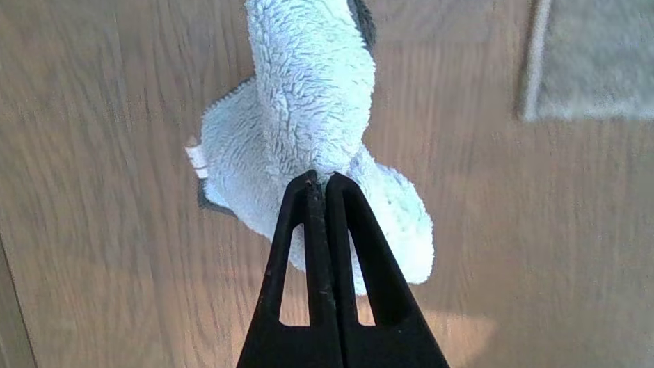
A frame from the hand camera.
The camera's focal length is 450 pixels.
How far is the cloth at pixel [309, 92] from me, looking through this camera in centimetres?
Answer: 13.2 cm.
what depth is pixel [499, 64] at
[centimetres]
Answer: 33.2 cm.
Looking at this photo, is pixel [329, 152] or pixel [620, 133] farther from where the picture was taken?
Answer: Pixel [620, 133].
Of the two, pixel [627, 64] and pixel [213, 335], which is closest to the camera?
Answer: Pixel [627, 64].
